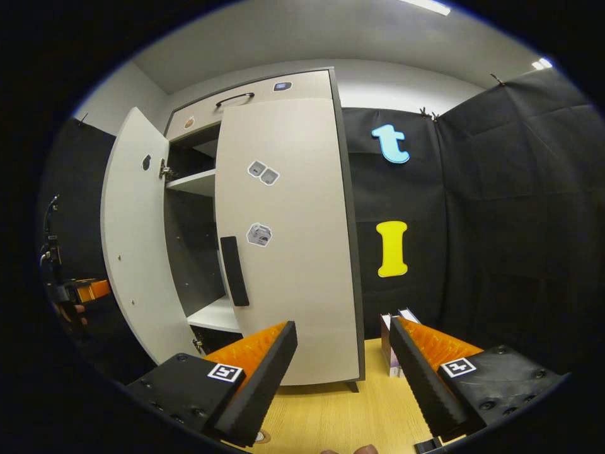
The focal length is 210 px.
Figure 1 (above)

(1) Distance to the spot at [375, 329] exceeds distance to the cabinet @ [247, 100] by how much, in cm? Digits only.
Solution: 51.1
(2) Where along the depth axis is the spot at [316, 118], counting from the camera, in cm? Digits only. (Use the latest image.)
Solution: 39.2
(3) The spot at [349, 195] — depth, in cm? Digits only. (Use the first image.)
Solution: 38.3
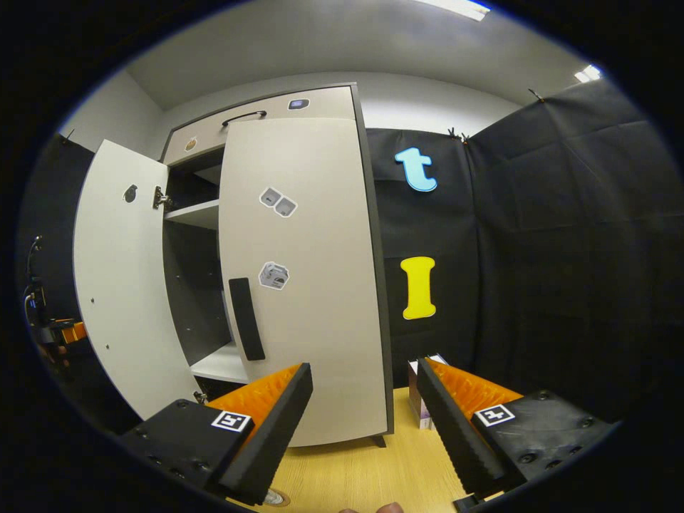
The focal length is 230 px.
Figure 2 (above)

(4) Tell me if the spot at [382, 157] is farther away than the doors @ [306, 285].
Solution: yes
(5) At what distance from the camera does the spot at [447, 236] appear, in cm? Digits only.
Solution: 103.0
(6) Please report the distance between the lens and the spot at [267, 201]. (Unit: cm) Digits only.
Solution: 38.5
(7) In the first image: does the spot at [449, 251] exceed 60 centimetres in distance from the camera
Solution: yes
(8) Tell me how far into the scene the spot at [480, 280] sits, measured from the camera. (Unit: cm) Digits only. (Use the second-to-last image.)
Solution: 69.7
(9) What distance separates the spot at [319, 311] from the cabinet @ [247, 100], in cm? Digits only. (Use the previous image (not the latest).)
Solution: 61.4
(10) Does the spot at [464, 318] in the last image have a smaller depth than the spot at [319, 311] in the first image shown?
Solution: no
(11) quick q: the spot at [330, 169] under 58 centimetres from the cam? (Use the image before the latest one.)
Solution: yes
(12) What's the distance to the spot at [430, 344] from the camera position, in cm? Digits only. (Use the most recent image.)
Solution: 98.1
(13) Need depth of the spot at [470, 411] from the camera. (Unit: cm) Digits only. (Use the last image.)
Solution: 6.6
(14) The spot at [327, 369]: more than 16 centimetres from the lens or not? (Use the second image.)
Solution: yes
